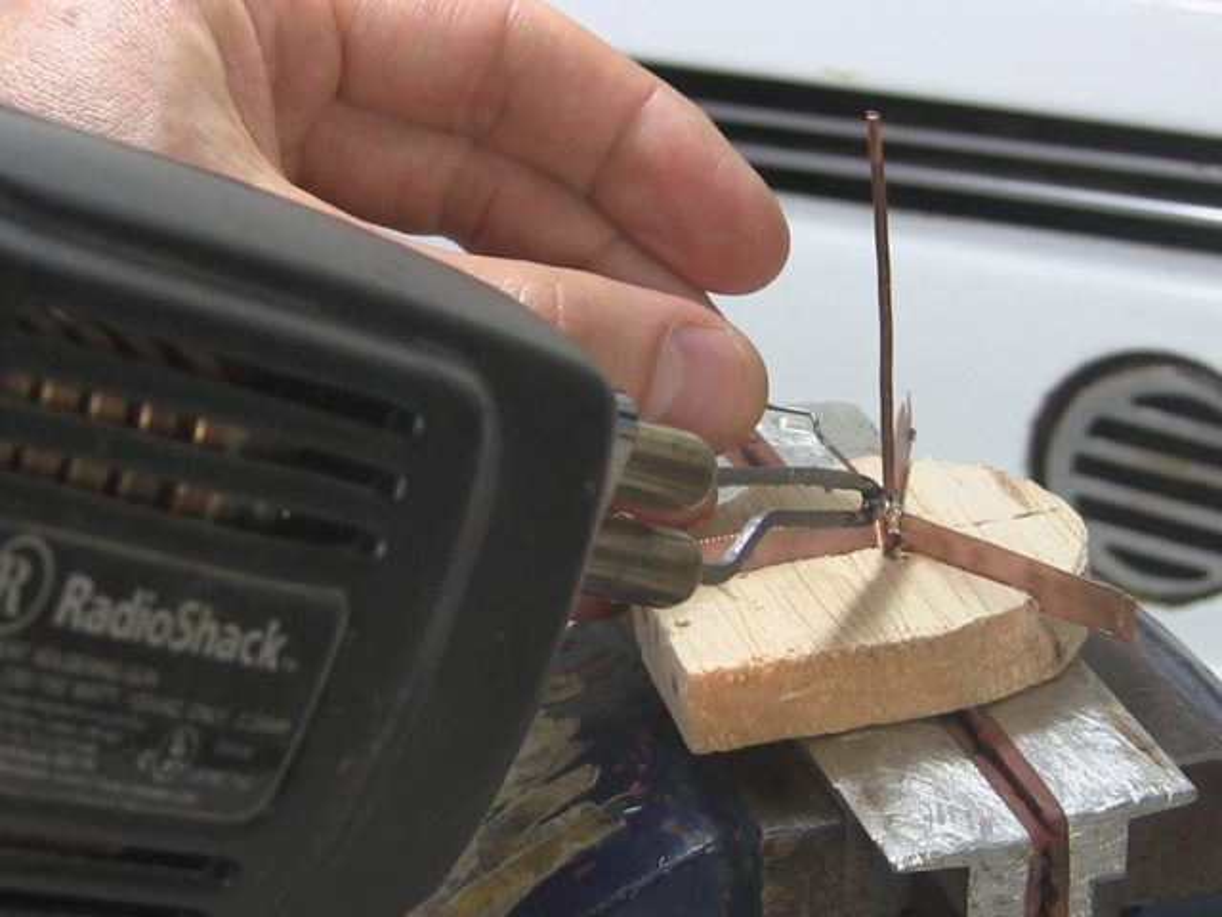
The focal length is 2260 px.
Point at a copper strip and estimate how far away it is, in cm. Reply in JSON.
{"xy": [1028, 577], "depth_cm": 36.1}
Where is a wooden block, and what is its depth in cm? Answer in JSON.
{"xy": [863, 619], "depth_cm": 35.4}
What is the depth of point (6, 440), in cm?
25.3
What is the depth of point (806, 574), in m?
0.368
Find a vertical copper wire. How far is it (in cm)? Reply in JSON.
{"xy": [884, 295], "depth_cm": 38.2}
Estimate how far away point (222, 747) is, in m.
0.269
